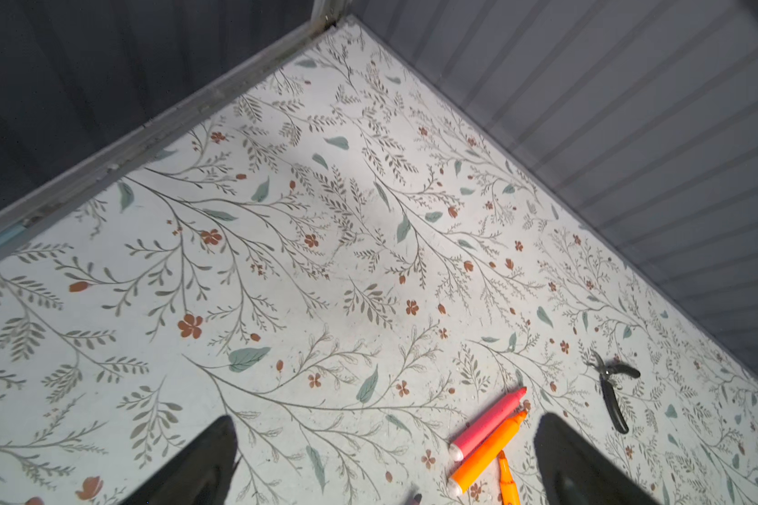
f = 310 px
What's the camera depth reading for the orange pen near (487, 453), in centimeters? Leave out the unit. 30.0
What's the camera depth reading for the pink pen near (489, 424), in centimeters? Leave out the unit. 31.3
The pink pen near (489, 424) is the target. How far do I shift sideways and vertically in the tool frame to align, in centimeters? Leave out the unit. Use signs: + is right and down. 10.8, 19.6
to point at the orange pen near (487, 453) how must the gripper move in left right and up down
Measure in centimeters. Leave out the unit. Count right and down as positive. 10.2, 20.8
